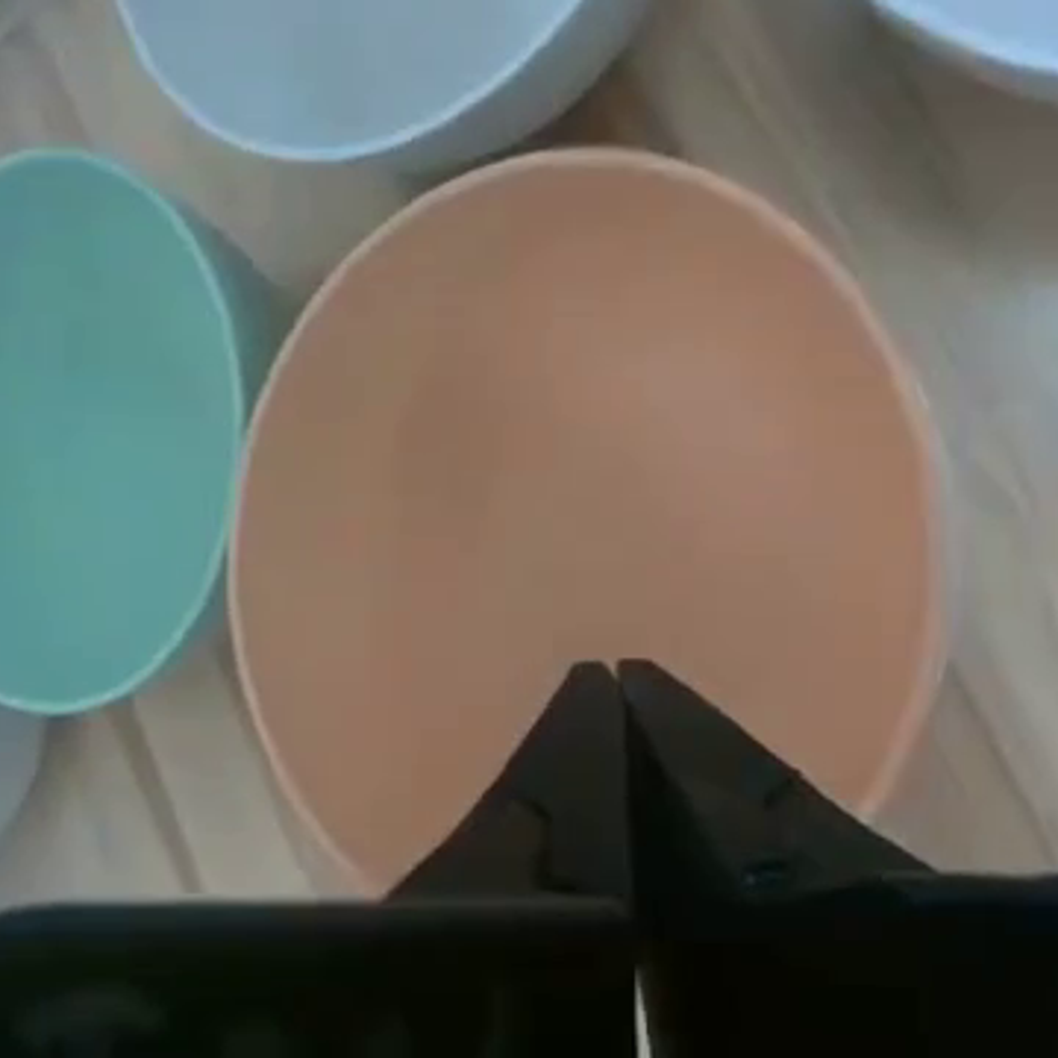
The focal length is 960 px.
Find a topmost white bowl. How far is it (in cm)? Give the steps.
Position in the image: (404, 83)
Edge pixels: (160, 85), (589, 85)
Apparent size = 589 − 160 = 429 px
Physical size ≈ 10.7 cm
Depth = focal length × physical size / apparent size = 960 × 10.7 / 429 = 23.9 cm
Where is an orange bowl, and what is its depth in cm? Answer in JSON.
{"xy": [595, 451], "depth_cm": 25.2}
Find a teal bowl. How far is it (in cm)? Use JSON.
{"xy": [83, 321], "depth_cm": 30.2}
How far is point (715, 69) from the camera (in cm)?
24.7
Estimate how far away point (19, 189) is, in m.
0.273
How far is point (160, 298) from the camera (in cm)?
29.0
